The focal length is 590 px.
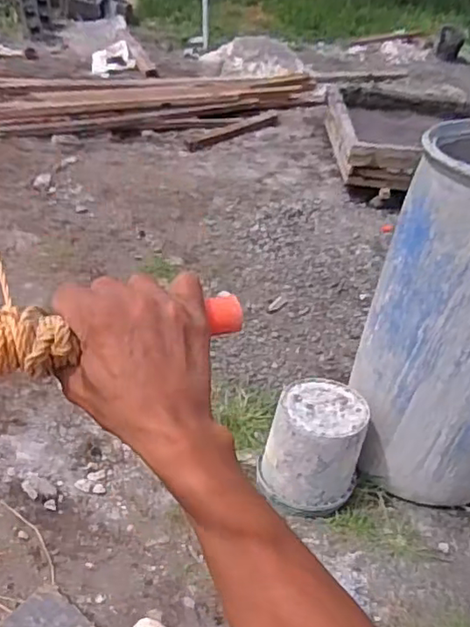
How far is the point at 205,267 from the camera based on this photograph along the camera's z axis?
2.804m

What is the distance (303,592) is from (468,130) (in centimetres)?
163.0

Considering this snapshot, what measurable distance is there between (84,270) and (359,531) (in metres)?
1.648

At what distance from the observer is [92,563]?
1456 millimetres

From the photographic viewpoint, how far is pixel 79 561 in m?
1.454

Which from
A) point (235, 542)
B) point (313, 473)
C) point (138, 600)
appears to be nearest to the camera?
point (235, 542)

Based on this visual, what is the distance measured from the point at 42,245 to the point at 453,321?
1.907 m

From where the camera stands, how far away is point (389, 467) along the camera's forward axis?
5.665 ft

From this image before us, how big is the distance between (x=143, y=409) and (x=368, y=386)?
144.4 centimetres

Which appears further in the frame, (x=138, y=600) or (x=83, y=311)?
(x=138, y=600)

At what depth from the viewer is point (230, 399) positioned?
2101 millimetres

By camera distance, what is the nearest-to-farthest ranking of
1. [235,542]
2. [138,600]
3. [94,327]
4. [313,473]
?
[235,542] < [94,327] < [138,600] < [313,473]

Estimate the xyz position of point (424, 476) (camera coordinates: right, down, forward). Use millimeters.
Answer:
(550, 485, 1692)

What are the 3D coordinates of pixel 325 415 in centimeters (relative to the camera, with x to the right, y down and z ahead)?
(24.6, 29.2, 162.2)

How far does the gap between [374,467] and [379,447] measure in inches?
2.75

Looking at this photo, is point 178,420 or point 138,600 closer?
point 178,420

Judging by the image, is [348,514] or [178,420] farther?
[348,514]

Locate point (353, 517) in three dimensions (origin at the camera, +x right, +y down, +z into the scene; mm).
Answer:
(353, 610, 1684)

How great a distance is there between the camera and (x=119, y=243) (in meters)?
2.817

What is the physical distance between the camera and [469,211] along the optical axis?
142.9cm

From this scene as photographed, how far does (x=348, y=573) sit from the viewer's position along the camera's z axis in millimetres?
1527

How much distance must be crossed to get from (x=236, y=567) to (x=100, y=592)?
1253mm

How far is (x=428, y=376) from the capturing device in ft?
5.125
